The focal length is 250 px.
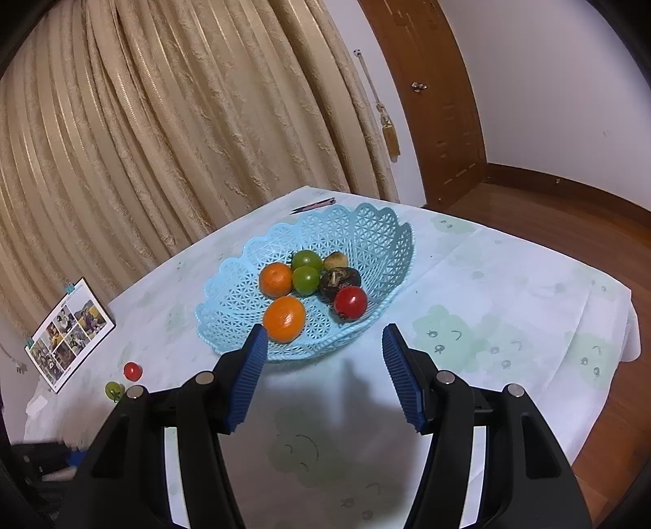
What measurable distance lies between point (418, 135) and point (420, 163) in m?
0.191

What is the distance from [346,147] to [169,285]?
2.968ft

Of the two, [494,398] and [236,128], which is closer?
[494,398]

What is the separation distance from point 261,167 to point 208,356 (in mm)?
829

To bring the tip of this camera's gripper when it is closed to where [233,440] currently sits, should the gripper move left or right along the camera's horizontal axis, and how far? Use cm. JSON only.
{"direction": "left", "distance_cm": 7.0}

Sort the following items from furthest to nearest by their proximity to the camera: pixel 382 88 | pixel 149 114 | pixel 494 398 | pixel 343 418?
pixel 382 88 > pixel 149 114 > pixel 343 418 > pixel 494 398

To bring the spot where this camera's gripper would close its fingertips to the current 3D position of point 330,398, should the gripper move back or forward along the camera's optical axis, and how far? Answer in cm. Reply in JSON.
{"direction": "forward", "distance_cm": 3.2}

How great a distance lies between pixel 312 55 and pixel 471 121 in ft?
5.363

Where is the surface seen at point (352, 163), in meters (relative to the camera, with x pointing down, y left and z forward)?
(-0.465, -0.136, 1.059)

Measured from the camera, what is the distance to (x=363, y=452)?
0.121 meters

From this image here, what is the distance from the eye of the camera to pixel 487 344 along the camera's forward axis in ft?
0.473

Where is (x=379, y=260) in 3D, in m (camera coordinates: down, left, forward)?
(-0.006, -0.057, 0.246)

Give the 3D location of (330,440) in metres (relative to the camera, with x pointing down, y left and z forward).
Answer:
(0.113, -0.006, 0.134)

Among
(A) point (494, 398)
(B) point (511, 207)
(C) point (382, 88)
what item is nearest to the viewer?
(A) point (494, 398)

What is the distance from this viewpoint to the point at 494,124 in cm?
158.4

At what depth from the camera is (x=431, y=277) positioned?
0.730 feet

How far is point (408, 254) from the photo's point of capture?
18.5 centimetres

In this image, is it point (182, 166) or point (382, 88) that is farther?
point (382, 88)

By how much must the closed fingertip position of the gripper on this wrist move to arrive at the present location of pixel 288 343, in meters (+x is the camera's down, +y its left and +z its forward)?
(0.032, 0.031, 0.087)

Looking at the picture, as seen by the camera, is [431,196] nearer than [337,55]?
No

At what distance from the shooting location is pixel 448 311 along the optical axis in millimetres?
184

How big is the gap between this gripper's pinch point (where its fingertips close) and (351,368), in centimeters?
6.6

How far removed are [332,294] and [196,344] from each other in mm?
182

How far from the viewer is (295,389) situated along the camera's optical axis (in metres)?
0.178

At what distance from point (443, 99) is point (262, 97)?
1.395 metres

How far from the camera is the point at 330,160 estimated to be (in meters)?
1.041

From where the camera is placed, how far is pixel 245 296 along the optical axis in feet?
0.897
